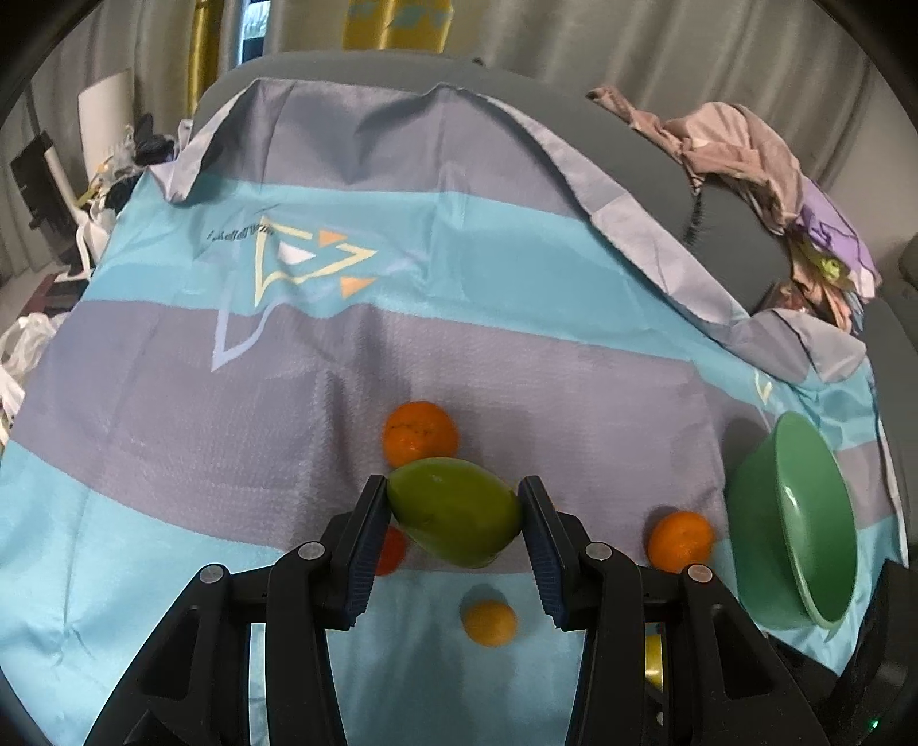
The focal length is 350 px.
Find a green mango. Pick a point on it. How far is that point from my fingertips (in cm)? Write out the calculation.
Where the fingertips would meet: pixel (456, 485), depth ≈ 13.1 cm
Green mango: pixel (451, 506), depth ≈ 10.0 cm
Ahead = object depth − fingertip depth = 10.0 − 13.1 = -3.1 cm
Right of the fingertips ≈ -0.1 cm
Down from the fingertips ≈ -0.2 cm
Distance = √(ahead² + right² + down²) = √((-3.1)² + (-0.1)² + (-0.2)²) = 3.1 cm
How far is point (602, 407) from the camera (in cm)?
25.0
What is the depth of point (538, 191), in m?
0.378
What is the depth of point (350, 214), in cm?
34.8
